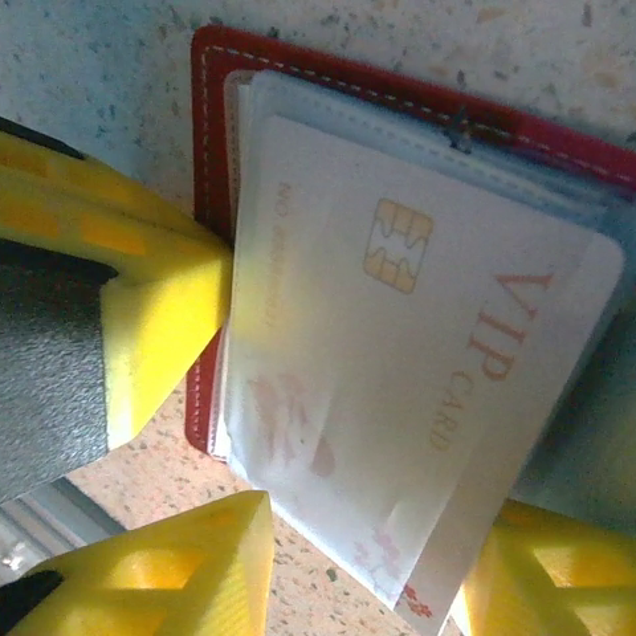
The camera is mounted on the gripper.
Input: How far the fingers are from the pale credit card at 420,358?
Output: The Euclidean distance from the gripper fingertips to the pale credit card at 420,358 is 0.036 m.
